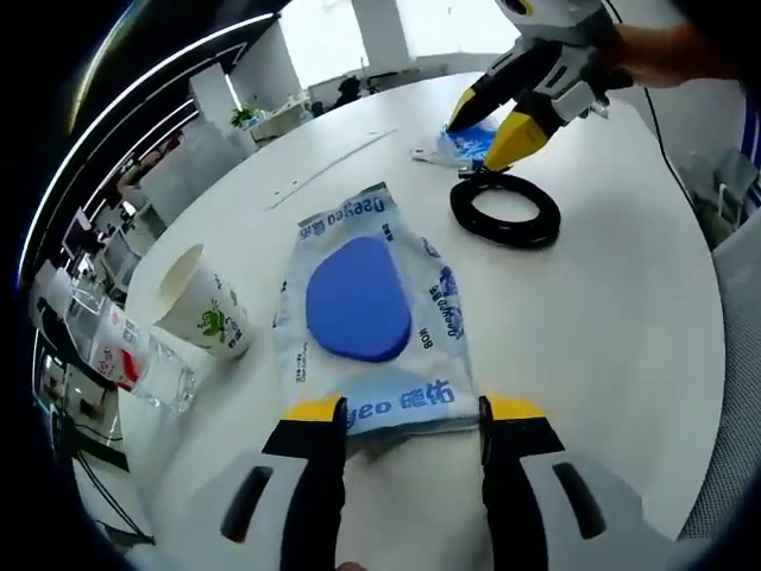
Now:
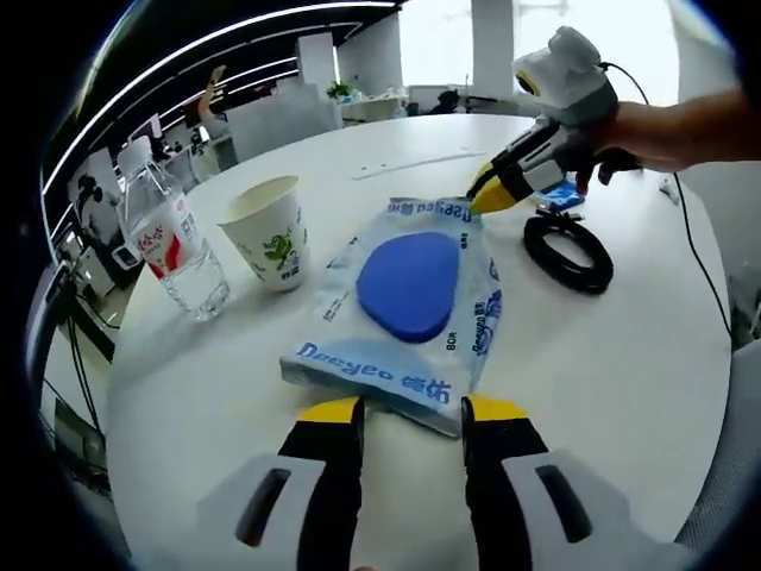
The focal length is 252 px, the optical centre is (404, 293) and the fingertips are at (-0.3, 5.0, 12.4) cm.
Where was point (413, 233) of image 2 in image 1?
[336, 250]
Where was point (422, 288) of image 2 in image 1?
[372, 301]
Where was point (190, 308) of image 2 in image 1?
[168, 404]
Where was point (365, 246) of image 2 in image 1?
[297, 287]
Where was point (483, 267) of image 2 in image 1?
[418, 250]
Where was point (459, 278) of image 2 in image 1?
[399, 272]
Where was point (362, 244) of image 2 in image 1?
[293, 287]
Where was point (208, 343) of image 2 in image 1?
[197, 430]
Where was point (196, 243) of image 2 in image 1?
[144, 346]
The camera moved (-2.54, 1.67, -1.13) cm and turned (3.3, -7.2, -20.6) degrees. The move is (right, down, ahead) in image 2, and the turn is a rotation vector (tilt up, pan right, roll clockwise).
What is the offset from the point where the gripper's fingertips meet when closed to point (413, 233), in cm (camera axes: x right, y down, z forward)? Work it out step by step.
Match in image 1: (336, 250)
Lens distortion: small
Corrected for the turn = (336, 250) rotated by (-3.3, 7.2, 20.6) degrees = (385, 250)
Disparity in x = 385 − 413 = -28 px
Pixels from centre = 385 − 404 = -19 px
Depth = (focal length × move right − pixels from centre × move ahead) ÷ disparity = (252 × (-2.54) − (-19) × (-1.13)) ÷ (-28) = (-640.08 − 21.47) ÷ (-28) = -661.55 ÷ (-28) = 23.6 cm
Right of the camera = (x − centre x) × depth ÷ focal length = (413 − 404) × 23.6 ÷ 252 = 0.8 cm
Down from the camera = (y − centre y) × depth ÷ focal length = (233 − 293) × 23.6 ÷ 252 = -5.6 cm
Offset = (right, down, depth) − fingertips = (0.8, -5.6, 23.6) − (-0.3, 5.0, 12.4) = (1.1, -10.6, 11.2) cm
If I closed now, would that point be between the fingertips? no
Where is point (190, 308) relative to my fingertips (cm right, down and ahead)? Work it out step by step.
Match in image 1: (168, 404)
Lens distortion: too large to triangulate
Depth by eye ≈ 17.0 cm
Right of the camera ≈ -19.7 cm
Down from the camera ≈ 1.4 cm
Offset = (right, down, depth) − fingertips = (-19.7, 1.4, 17.0) − (-0.3, 5.0, 12.4) = (-19.4, -3.6, 4.6) cm
If I closed now, would that point be between the fingertips? no
